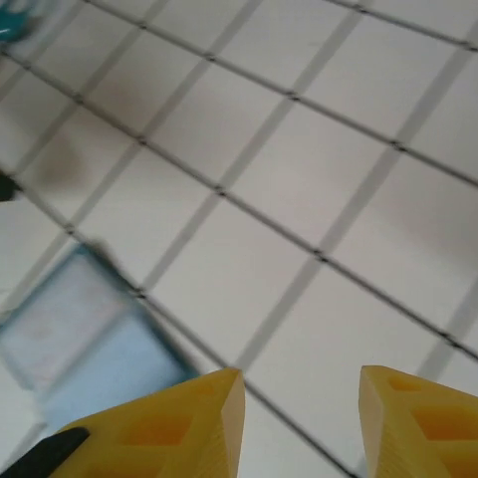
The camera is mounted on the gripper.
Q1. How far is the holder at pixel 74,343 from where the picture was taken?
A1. 28.9 centimetres

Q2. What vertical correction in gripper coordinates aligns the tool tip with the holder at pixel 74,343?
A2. 12.3 centimetres down

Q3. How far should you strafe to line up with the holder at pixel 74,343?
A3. 16.5 centimetres to the left

